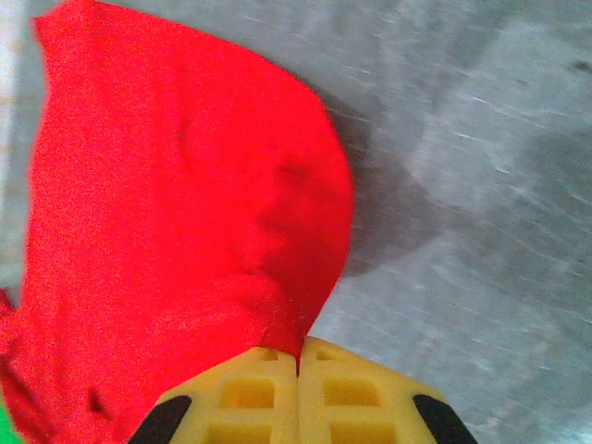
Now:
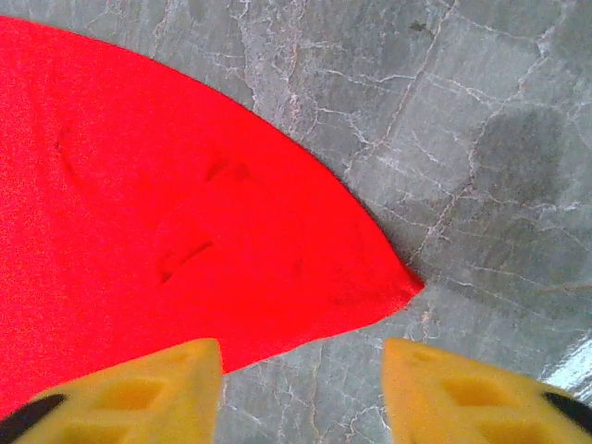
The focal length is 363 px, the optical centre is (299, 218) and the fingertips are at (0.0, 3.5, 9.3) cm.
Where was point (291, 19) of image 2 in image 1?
[440, 45]
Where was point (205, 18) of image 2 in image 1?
[347, 33]
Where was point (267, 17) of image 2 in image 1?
[412, 38]
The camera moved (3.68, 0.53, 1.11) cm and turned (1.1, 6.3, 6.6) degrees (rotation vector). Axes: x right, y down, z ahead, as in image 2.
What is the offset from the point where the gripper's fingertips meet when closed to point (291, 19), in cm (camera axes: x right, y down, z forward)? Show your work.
Same point in image 1: (440, 45)
Lens distortion: small
Without the rotation = (440, 45) rotated by (-1.1, -6.3, -6.6) degrees = (376, 47)
Shift in x = 376 − 291 = 85 px
Pixels from centre = 376 − 299 = 77 px
Depth = (focal length × move right − pixels from centre × move ahead) ÷ shift = (363 × 3.68 − 77 × 1.11) ÷ 85 = (1335.84 − 85.47) ÷ 85 = 1250.37 ÷ 85 = 14.7 cm
Right of the camera = (x − centre x) × depth ÷ focal length = (291 − 299) × 14.7 ÷ 363 = -0.3 cm
Down from the camera = (y − centre y) × depth ÷ focal length = (19 − 218) × 14.7 ÷ 363 = -8.1 cm
Offset = (right, down, depth) − fingertips = (-0.3, -8.1, 14.7) − (0.0, 3.5, 9.3) = (-0.3, -11.6, 5.4) cm
Between the fingers? no
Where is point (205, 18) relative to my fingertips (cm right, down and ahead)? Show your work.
Same point in image 1: (347, 33)
Lens distortion: small
Without the rotation = (347, 33) rotated by (-1.1, -6.3, -6.6) degrees = (286, 41)
Shift in x = 286 − 205 = 81 px
Pixels from centre = 286 − 299 = -13 px
Depth = (focal length × move right − pixels from centre × move ahead) ÷ shift = (363 × 3.68 − (-13) × 1.11) ÷ 81 = (1335.84 − (-14.43)) ÷ 81 = 1350.27 ÷ 81 = 16.7 cm
Right of the camera ≈ -4.4 cm
Down from the camera ≈ -9.4 cm
Offset = (right, down, depth) − fingertips = (-4.4, -9.4, 16.7) − (0.0, 3.5, 9.3) = (-4.4, -12.9, 7.4) cm
Between the fingers? no
